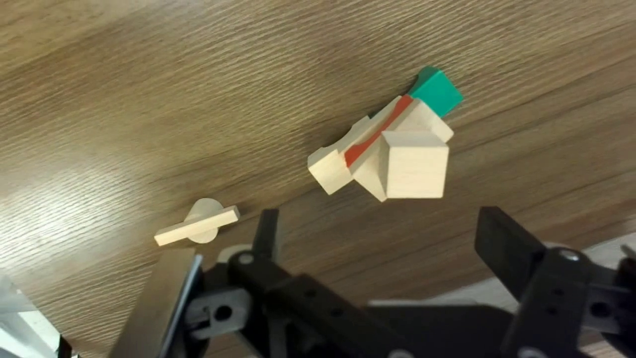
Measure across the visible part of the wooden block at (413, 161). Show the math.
Physical size ≈ 3.7 cm
Edges: (413, 132), (413, 198)
Size in the image = 198 − 132 = 66 px
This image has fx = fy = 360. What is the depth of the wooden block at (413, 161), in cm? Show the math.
Distance = focal length × physical size ÷ size in the image = 360 × 3.7 ÷ 66 = 20.2 cm
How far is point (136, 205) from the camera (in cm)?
33.3
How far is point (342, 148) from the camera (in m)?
0.269
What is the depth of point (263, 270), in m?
0.107
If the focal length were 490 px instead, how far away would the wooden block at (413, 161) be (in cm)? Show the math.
Distance = focal length × physical size ÷ size in the image = 490 × 3.7 ÷ 66 = 27.5 cm
